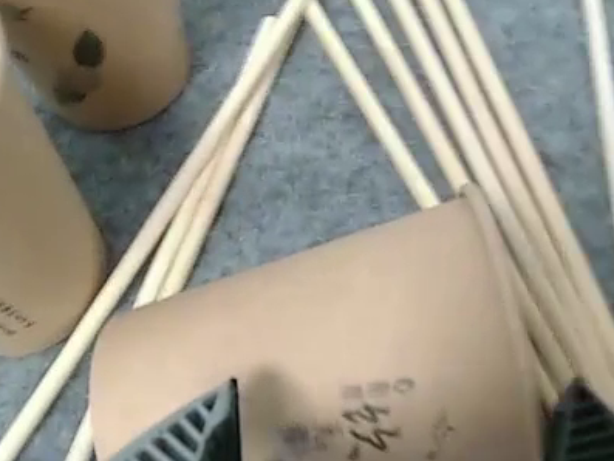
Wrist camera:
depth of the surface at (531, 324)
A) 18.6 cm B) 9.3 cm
A) 18.6 cm
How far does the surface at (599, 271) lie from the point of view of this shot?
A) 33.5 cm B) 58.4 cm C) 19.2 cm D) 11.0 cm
C) 19.2 cm
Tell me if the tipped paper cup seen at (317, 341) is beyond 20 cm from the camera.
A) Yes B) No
B) No
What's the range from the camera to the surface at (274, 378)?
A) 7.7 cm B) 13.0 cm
B) 13.0 cm
